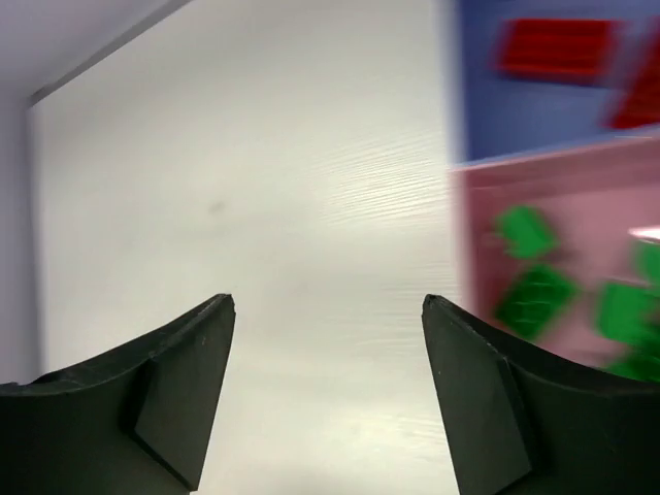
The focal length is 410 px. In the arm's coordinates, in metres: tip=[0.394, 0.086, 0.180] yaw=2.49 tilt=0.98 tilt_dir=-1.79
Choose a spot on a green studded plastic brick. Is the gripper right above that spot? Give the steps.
Green studded plastic brick: at (541, 291)
Going straight down, the gripper lands at: (459, 273)
Error right in the image ≈ 0.058 m
Error up in the image ≈ -0.009 m
Image right, in the arm's axes = (cos(yaw), sin(yaw)) = (cos(2.49), sin(2.49)) = (-0.795, 0.606)
Image up, in the arm's axes = (-sin(yaw), cos(yaw)) = (-0.606, -0.795)
Move = error right × image right + error up × image up = 0.058 × (-0.795, 0.606) + (-0.009) × (-0.606, -0.795) = (-0.041, 0.042) m
Target = tip + move = (0.394, 0.086) + (-0.041, 0.042) = (0.353, 0.128) m
Length of the move = √((-0.041)² + 0.042²) = 0.059 m
Lined up (within 0.02 m)? 0.059 ≥ 0.02, so no
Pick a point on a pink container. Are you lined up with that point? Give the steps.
Pink container: at (596, 193)
Going straight down, the gripper lands at: (459, 273)
Error right in the image ≈ 0.087 m
Error up in the image ≈ 0.053 m
Image right, in the arm's axes = (cos(yaw), sin(yaw)) = (cos(2.49), sin(2.49)) = (-0.795, 0.606)
Image up, in the arm's axes = (-sin(yaw), cos(yaw)) = (-0.606, -0.795)
Move = error right × image right + error up × image up = 0.087 × (-0.795, 0.606) + 0.053 × (-0.606, -0.795) = (-0.101, 0.011) m
Target = tip + move = (0.394, 0.086) + (-0.101, 0.011) = (0.293, 0.097) m
Length of the move = √((-0.101)² + 0.011²) = 0.102 m
Lined up (within 0.02 m)? 0.102 ≥ 0.02, so no
